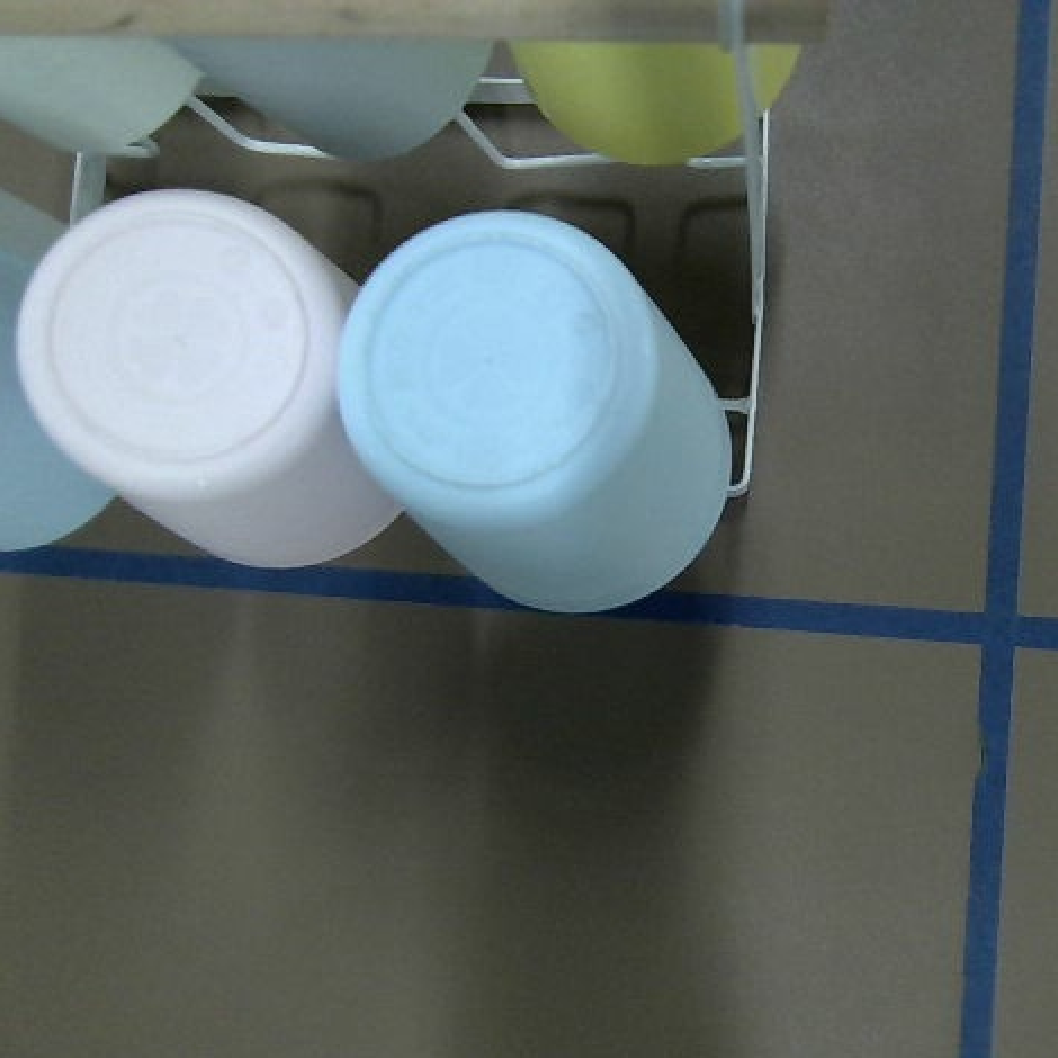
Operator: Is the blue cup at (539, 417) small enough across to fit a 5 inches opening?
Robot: Yes.
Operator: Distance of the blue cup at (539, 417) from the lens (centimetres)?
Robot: 17.6 centimetres.
